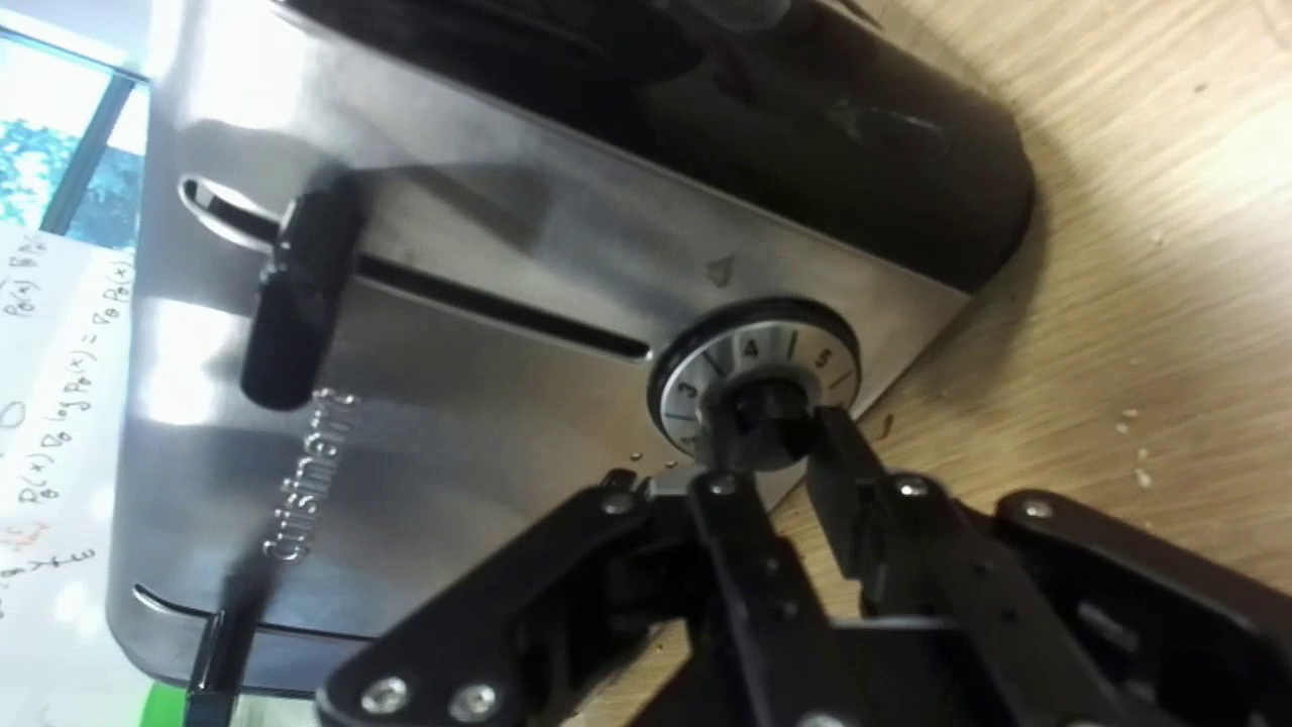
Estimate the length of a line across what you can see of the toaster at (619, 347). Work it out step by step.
True size ≈ 17.5 cm
Edges: (130, 347), (924, 347)
Size in pixels = 924 - 130 = 794 px
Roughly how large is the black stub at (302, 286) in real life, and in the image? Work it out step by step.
True size ≈ 3.8 cm
Edges: (266, 407), (331, 190)
Size in pixels = √((331 - 266)² + (407 - 190)²) = 227 px
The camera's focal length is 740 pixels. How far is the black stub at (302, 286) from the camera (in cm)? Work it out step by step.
Distance from the camera = focal length × true size / size in pixels = 740 × 3.8 / 227 = 12.4 cm
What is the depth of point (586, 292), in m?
0.147
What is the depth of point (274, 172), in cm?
12.5
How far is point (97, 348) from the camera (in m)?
0.834
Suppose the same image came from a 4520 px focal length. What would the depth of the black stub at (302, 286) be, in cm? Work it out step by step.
Distance from the camera = focal length × true size / size in pixels = 4520 × 3.8 / 227 = 75.7 cm
